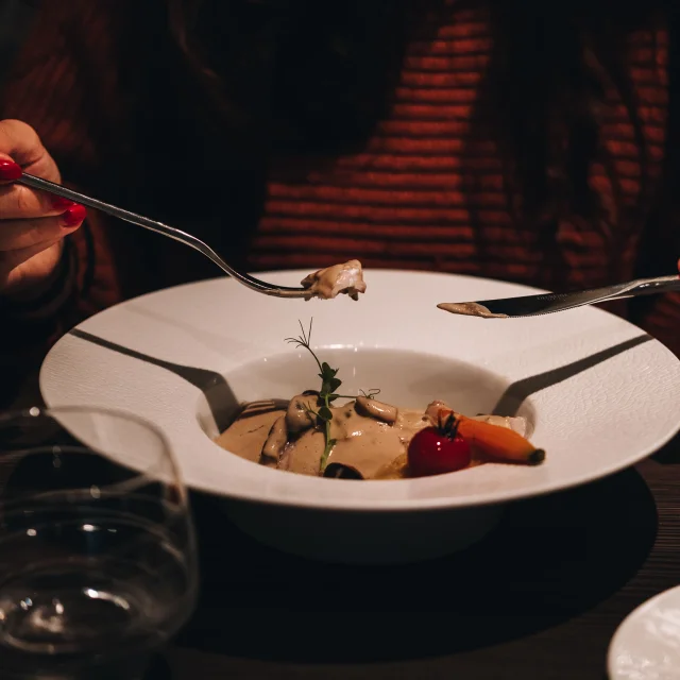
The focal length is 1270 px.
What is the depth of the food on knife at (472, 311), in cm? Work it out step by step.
Edges: (437, 305), (505, 314)
Actual size across the line of sight ≈ 3.8 cm
Size in the image = √((505 − 437)² + (314 − 305)²) = 69 px
Depth = focal length × actual size / size in the image = 1270 × 3.8 / 69 = 69.9 cm
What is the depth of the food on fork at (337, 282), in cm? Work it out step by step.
Edges: (301, 284), (362, 267)
Actual size across the line of sight ≈ 3.4 cm
Size in the image = √((362 − 301)² + (284 − 267)²) = 63 px
Depth = focal length × actual size / size in the image = 1270 × 3.4 / 63 = 68.5 cm
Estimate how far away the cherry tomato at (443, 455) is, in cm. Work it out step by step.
Edges: (407, 451), (471, 451)
Actual size across the line of sight ≈ 3.0 cm
Size in the image = 471 − 407 = 64 px
Depth = focal length × actual size / size in the image = 1270 × 3.0 / 64 = 59.5 cm
